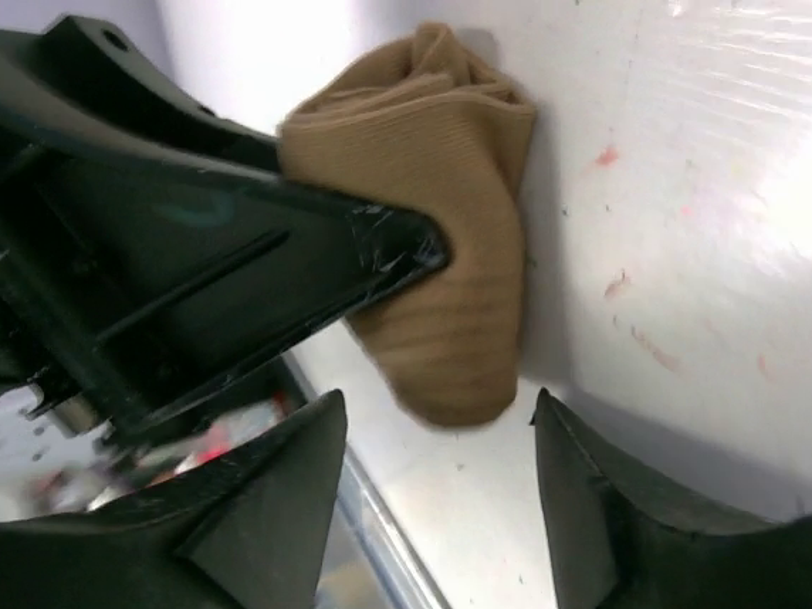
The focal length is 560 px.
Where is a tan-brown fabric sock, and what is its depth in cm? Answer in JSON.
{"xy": [420, 128], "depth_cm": 12.0}
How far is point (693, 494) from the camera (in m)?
0.083
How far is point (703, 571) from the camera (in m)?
0.047
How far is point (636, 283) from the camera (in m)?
0.117
